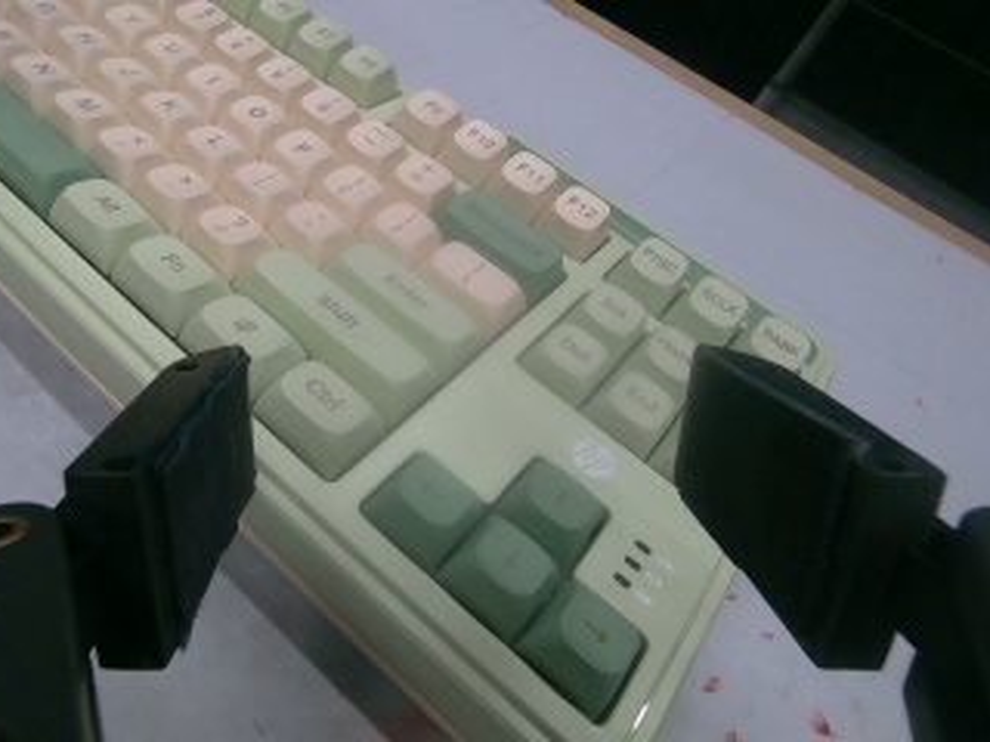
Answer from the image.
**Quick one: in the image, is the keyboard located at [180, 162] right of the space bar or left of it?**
Right

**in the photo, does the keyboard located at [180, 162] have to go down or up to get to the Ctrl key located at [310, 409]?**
Down

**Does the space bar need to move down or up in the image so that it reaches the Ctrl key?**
Down

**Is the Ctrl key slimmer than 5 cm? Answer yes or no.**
Yes

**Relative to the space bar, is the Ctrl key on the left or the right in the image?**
Right

